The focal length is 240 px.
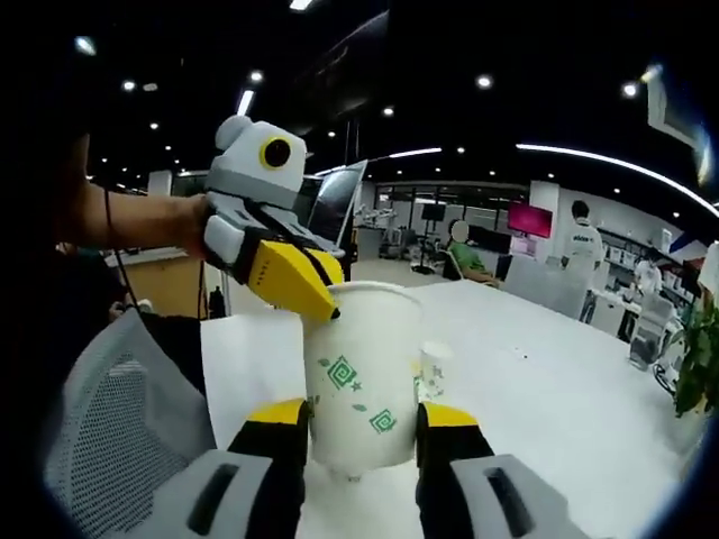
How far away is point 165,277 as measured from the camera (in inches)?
56.33

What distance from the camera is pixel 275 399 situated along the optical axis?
11.87 inches

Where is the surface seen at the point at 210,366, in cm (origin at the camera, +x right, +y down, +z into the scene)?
(-26.2, 13.7, 33.8)

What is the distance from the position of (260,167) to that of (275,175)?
0.051ft

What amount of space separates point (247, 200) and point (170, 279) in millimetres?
1939

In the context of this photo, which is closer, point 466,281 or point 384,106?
point 466,281

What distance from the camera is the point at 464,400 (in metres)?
0.326

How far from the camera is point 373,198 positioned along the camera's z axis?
5549 mm

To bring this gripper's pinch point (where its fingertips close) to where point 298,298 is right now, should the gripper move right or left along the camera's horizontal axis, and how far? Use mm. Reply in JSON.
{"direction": "left", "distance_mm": 39}

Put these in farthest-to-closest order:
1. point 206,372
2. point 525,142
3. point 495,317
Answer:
1. point 525,142
2. point 495,317
3. point 206,372

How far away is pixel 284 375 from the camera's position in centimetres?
35.8

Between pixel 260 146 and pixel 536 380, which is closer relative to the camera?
pixel 260 146

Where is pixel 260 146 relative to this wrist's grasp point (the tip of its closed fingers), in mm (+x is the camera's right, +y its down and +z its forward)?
(-87, -162, 16)

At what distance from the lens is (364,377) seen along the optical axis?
10.0 centimetres

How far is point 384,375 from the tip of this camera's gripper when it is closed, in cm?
3.1

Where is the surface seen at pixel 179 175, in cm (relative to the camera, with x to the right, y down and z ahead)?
(-461.8, -286.4, 420.7)

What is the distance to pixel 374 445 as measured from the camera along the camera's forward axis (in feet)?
0.260

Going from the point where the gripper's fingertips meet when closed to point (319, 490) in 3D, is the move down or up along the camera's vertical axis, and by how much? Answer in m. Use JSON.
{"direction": "down", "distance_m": 0.152}

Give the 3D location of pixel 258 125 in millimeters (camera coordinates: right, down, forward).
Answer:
(-80, -129, 142)

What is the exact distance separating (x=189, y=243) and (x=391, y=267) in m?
4.639

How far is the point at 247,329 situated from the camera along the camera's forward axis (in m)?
0.484

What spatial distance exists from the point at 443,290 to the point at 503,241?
399.6 centimetres

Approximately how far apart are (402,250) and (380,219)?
2.995 feet

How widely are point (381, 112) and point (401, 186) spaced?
2.477 m

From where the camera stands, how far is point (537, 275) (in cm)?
91.7

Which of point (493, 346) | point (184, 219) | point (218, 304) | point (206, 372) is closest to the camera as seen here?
point (184, 219)

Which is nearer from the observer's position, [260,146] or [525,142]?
[260,146]
